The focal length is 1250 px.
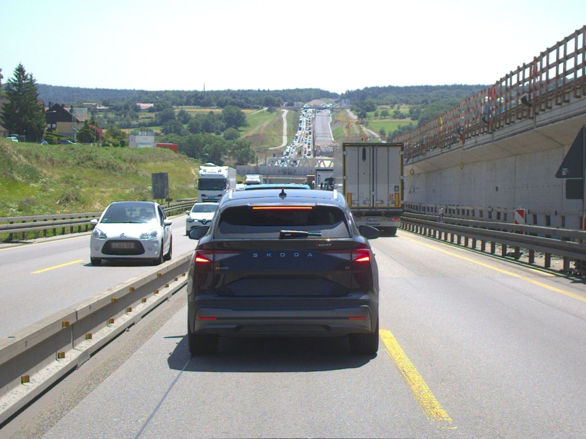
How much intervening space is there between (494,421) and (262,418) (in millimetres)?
1618

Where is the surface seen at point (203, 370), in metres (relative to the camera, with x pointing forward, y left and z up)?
(11.09, 0.79, -1.32)

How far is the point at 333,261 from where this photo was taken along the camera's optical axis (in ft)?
36.1

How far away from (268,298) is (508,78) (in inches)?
1646

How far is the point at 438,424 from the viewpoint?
8.29m

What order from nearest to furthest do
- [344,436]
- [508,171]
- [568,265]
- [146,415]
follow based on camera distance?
[344,436] < [146,415] < [568,265] < [508,171]

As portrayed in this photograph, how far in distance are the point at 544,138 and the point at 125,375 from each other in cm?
3689

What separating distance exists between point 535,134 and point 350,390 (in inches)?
1473

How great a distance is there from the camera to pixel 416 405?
9.28 meters

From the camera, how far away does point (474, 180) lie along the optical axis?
2844 inches

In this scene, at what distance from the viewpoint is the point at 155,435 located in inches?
314

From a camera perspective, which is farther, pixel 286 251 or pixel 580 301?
pixel 580 301

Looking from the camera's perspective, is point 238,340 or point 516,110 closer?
point 238,340

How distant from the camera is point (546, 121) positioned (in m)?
43.1

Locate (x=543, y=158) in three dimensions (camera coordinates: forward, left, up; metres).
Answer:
(49.44, -9.90, 2.38)

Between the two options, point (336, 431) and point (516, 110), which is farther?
point (516, 110)

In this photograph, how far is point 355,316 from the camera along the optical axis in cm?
1095

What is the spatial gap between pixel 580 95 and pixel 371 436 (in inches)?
1228

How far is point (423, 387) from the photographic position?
10.1m

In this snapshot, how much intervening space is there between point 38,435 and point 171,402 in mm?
1482

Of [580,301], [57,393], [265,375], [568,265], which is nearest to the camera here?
[57,393]

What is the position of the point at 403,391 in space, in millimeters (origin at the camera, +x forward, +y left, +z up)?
(9868, -866, -1348)

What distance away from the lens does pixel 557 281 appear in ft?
76.2
